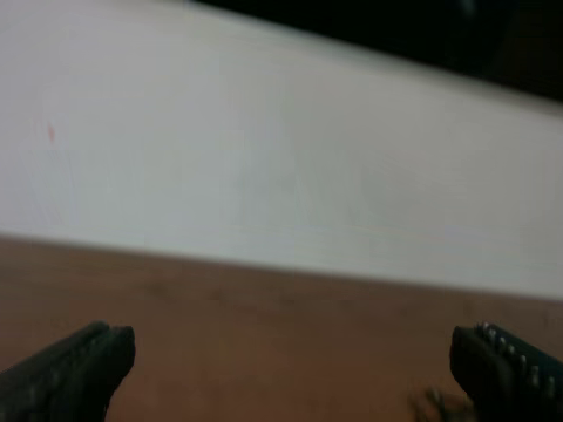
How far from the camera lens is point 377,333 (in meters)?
0.542

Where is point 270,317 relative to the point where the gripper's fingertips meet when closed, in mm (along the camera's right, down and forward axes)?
(-18, 113, 434)

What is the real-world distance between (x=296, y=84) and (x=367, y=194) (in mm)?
218

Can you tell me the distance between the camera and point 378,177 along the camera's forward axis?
64.0 cm

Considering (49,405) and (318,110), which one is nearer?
(49,405)

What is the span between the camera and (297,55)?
0.553 meters

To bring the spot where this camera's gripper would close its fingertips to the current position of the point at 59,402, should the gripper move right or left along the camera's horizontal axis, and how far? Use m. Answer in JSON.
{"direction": "left", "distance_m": 0.045}

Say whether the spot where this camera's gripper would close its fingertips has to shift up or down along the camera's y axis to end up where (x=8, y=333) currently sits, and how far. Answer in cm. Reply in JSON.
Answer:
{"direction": "down", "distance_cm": 9.7}

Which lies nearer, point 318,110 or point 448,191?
point 318,110

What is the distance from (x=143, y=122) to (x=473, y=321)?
61.1cm

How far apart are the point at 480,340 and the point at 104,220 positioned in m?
0.604

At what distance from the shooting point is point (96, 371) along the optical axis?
85 millimetres

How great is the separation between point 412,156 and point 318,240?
0.215 m

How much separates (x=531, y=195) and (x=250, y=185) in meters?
0.532

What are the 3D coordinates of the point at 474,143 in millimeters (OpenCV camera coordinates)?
(334, -117, 643)

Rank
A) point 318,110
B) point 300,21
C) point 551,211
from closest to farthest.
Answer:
point 300,21 → point 318,110 → point 551,211

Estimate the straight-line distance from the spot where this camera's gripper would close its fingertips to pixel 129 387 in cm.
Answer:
35.3

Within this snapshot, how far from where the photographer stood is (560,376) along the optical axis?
6.3cm

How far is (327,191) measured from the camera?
63.6 centimetres

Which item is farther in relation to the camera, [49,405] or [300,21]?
[300,21]

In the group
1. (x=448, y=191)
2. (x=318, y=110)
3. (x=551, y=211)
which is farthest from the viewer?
(x=551, y=211)

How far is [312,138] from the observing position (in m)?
0.600

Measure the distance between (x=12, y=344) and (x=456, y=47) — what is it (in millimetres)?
702

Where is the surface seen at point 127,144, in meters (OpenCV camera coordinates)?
(-0.224, -0.097, 0.564)

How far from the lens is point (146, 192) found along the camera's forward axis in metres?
0.593

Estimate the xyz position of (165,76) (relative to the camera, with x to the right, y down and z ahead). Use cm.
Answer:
(-16.1, -18.8, 53.9)

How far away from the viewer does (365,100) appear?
0.590 meters
